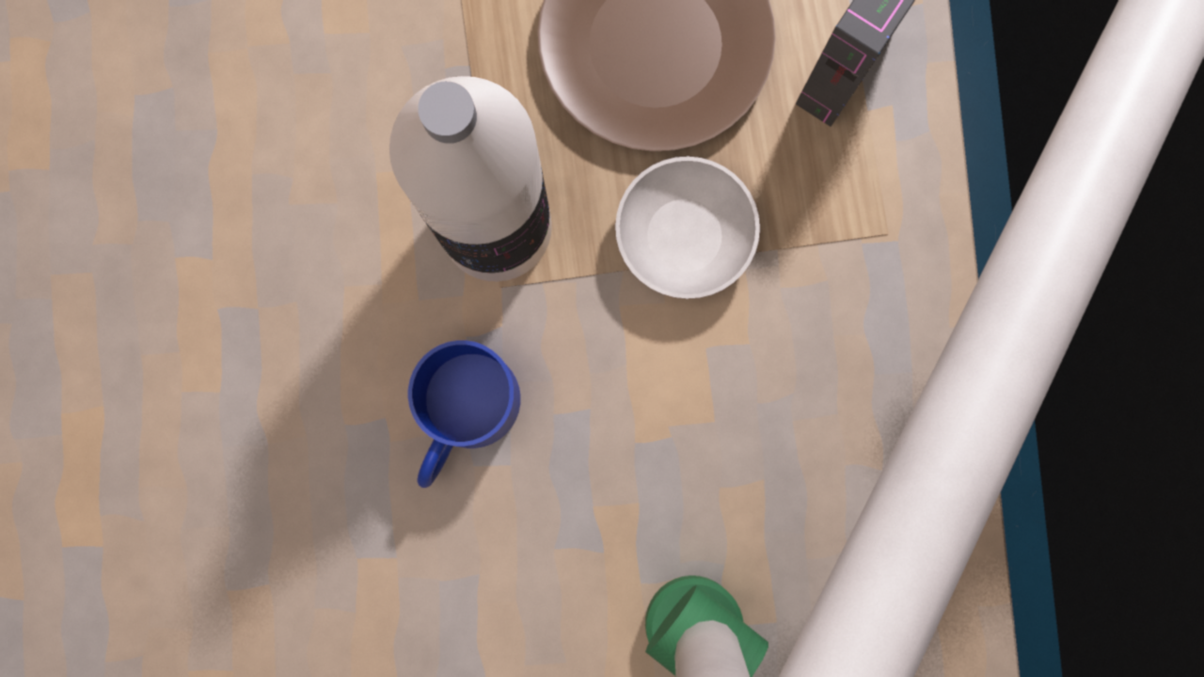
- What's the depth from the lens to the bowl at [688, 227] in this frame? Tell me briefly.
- The bowl at [688, 227] sits 0.954 metres from the camera.
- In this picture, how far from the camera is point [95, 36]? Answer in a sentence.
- Seen from the camera, point [95, 36] lies at a depth of 0.978 metres.
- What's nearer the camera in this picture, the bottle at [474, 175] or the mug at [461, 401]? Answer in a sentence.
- Comparing how far the bottle at [474, 175] and the mug at [461, 401] are from the camera, the nearer is the bottle.
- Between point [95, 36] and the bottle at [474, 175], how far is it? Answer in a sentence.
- A straight line from the bottle at [474, 175] to point [95, 36] would be 0.464 metres long.
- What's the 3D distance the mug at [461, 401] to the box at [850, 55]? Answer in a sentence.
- A string stretched from the mug at [461, 401] to the box at [850, 55] would measure 0.385 metres.
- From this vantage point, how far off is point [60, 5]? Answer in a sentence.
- Relative to the camera, point [60, 5] sits at a depth of 0.980 metres.
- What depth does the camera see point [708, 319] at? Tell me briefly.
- The camera depth at point [708, 319] is 0.952 metres.
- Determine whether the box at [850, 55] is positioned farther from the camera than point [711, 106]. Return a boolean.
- false
